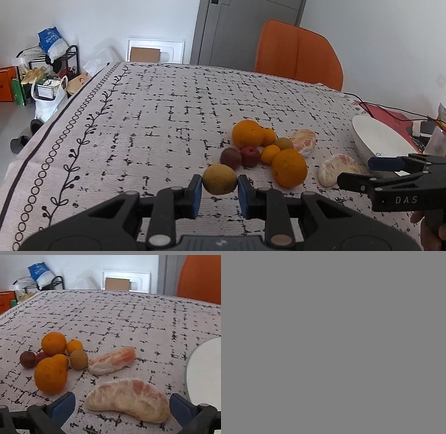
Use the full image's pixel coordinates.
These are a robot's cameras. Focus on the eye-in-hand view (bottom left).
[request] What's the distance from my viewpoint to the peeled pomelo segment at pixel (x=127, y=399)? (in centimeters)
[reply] About 16.9 centimeters.
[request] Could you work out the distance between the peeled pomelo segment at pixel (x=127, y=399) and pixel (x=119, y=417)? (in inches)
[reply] About 0.9 inches.
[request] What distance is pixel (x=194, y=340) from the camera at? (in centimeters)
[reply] About 27.9 centimeters.
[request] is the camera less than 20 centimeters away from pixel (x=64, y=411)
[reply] Yes.
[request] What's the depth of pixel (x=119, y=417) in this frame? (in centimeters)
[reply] About 17.3 centimeters.
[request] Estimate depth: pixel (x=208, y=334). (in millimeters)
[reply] About 291 millimeters.
